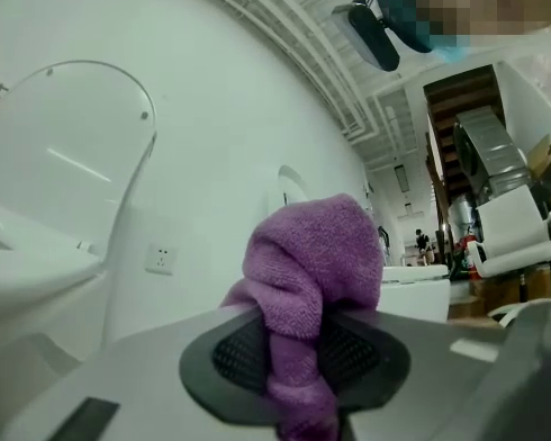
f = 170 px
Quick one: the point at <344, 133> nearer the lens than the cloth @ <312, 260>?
no
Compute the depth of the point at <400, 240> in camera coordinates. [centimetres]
428.4 cm
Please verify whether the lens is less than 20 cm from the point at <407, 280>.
no
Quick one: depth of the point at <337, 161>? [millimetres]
1806 mm
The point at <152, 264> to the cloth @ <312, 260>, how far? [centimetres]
54.6 cm
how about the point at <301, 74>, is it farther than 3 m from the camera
no
